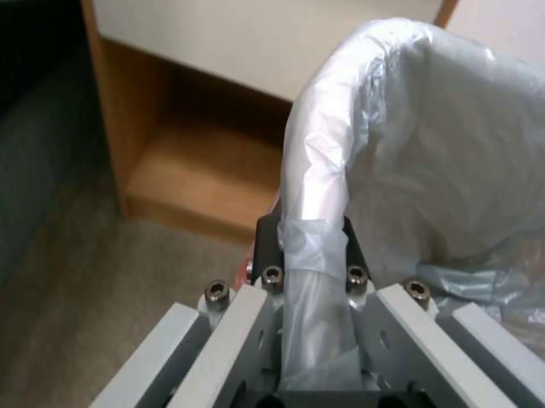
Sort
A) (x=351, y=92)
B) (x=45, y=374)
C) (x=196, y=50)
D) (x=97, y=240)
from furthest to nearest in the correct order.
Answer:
(x=97, y=240), (x=45, y=374), (x=196, y=50), (x=351, y=92)

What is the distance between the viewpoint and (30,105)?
390 millimetres

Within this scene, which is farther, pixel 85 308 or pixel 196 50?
pixel 85 308

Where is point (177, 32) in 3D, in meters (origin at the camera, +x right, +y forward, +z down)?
(-0.104, 0.301, -0.142)

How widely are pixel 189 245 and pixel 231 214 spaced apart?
0.096m

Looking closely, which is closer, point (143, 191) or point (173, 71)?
point (143, 191)

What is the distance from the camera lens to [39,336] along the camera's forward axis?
1.346ft

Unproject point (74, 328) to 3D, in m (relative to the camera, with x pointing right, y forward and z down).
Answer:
(-0.308, 0.427, 0.145)

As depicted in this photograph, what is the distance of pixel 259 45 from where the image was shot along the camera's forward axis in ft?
0.976

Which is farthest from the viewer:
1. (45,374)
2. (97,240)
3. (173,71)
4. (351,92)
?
(173,71)

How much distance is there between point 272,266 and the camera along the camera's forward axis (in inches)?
4.14

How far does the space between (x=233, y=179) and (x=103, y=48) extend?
0.279 metres

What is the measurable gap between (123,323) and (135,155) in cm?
22.5

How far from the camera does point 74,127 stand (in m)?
0.500

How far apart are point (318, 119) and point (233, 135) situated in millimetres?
529

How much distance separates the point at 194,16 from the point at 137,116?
0.259 m

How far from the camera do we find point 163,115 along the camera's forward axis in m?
0.608

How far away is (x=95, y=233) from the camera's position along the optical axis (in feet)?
1.646

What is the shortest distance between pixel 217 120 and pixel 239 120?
52mm

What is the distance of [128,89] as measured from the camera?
0.437 metres

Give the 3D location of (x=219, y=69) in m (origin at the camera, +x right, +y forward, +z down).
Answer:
(-0.061, 0.322, -0.118)

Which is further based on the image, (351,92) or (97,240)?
(97,240)

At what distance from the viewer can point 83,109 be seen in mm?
513
